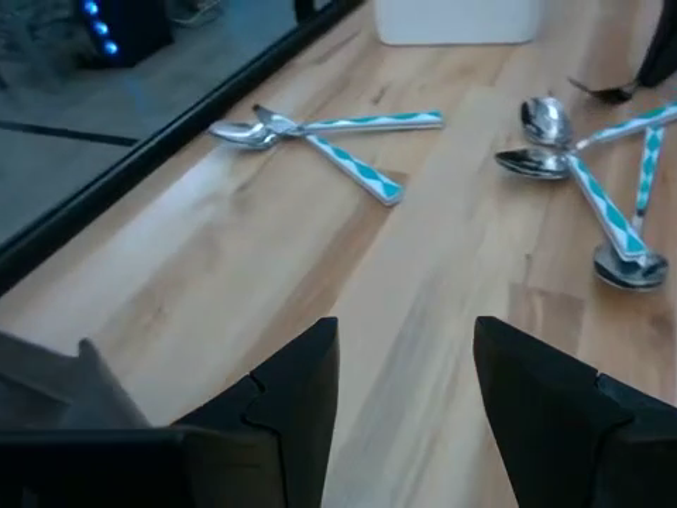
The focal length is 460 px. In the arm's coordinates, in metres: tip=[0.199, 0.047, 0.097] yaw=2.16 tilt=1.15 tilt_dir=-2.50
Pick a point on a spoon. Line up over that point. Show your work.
Spoon: pixel (622, 274)
Where the gripper would land: (422, 498)
Gap right in the image ≈ 0.113 m
Gap up in the image ≈ 0.097 m
Image right, in the arm's axes = (cos(yaw), sin(yaw)) = (cos(2.16), sin(2.16)) = (-0.556, 0.831)
Image up, in the arm's axes = (-sin(yaw), cos(yaw)) = (-0.831, -0.556)
Move = gap right * image right + gap up * image up = 0.113 * (-0.556, 0.831) + 0.097 * (-0.831, -0.556) = (-0.143, 0.040) m
Goal = tip + move = (0.199, 0.047) + (-0.143, 0.040) = (0.056, 0.087) m
Distance to move = sqrt((-0.143)^2 + 0.040^2) = 0.148 m
Lined up already (within 0.02 m)? 0.148 >= 0.02, so no
